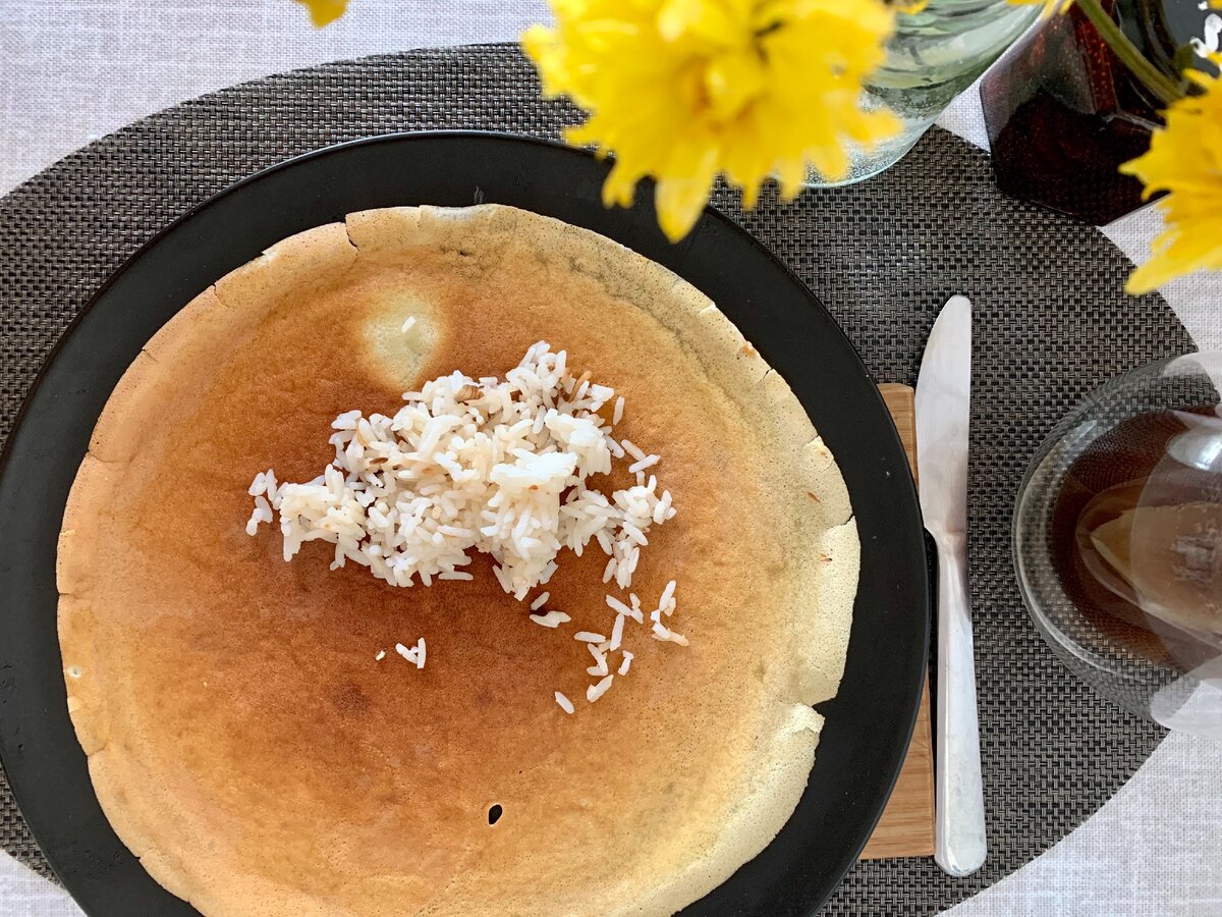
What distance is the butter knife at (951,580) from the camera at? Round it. around 56 centimetres
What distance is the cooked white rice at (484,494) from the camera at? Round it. around 52 centimetres
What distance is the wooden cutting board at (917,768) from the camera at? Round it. around 56 centimetres
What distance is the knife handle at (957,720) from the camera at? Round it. around 56 centimetres
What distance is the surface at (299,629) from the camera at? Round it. around 54 centimetres
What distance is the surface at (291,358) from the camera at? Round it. around 55 centimetres
